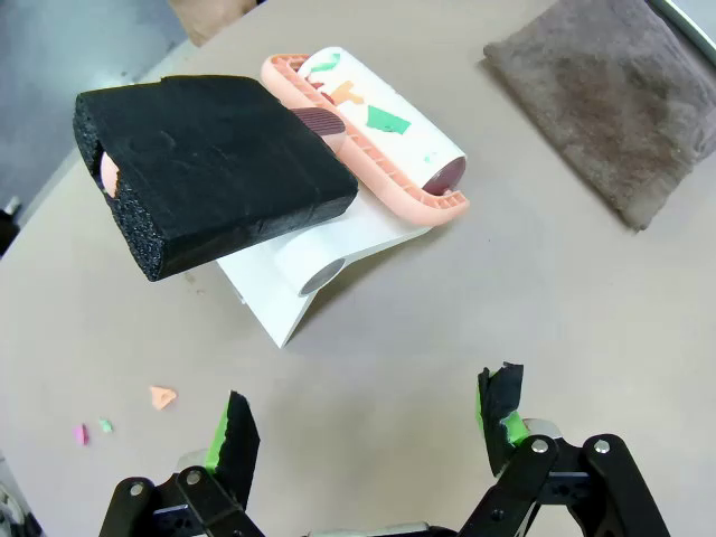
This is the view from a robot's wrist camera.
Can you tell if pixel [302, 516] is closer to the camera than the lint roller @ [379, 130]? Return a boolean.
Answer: False
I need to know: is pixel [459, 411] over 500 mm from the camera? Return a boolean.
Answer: False
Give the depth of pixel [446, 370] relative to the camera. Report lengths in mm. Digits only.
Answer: 233
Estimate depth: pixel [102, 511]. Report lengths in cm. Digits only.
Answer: 24.5
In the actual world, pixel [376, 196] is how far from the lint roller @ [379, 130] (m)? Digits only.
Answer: 0.038
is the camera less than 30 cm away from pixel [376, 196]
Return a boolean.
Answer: True
